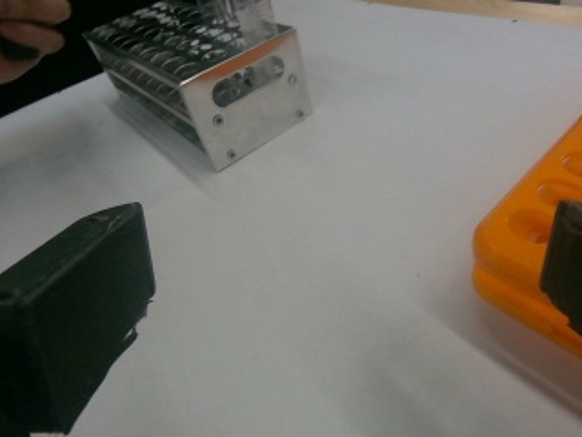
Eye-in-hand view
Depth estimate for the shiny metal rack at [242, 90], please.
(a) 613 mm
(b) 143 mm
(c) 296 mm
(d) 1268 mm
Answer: (c)
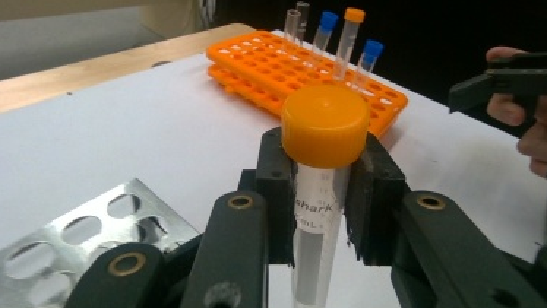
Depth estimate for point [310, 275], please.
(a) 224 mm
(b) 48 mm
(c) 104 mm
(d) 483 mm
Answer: (c)
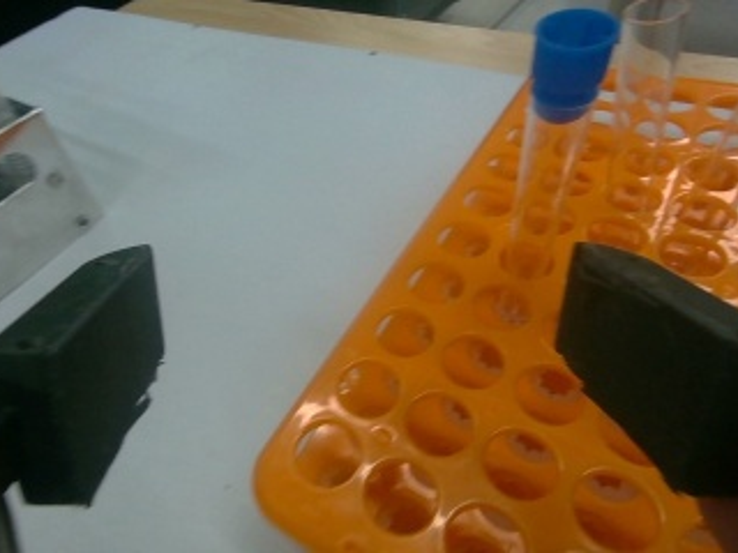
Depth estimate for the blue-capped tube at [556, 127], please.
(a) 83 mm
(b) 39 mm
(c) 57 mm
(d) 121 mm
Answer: (d)
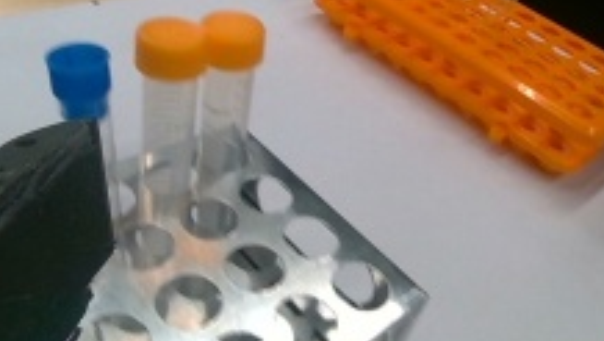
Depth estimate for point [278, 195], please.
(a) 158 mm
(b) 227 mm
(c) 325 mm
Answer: (b)
